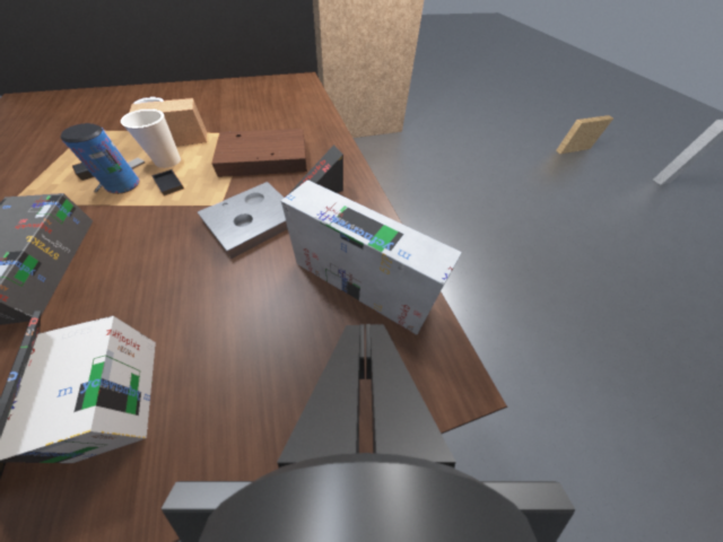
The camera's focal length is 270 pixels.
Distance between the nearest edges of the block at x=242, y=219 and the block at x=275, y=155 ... 0.063 m
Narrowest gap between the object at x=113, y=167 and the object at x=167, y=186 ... 0.027 m
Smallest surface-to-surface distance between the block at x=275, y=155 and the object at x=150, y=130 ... 0.092 m
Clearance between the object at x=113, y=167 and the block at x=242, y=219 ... 0.198 m
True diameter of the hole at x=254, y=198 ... 0.040 m
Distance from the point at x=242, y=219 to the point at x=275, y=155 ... 0.196 m
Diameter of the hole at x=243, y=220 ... 0.037 m
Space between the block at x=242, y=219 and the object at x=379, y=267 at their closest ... 0.070 m
